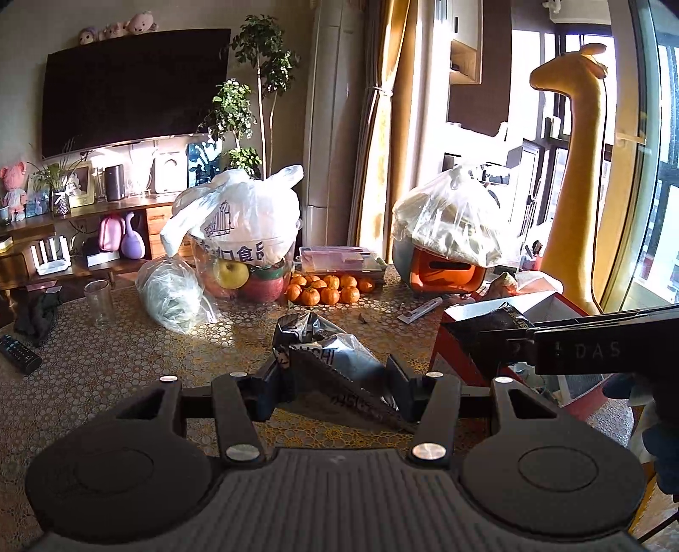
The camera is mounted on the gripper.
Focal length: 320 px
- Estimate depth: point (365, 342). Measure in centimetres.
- Somewhere near 51.0 cm.
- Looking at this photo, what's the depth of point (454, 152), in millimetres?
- Approximately 1649 mm.
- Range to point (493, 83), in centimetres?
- Around 178.3 cm.
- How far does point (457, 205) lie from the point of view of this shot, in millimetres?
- Maybe 566 mm.
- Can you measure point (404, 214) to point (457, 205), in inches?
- Best guess: 4.3 in.
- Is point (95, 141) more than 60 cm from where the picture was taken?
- Yep
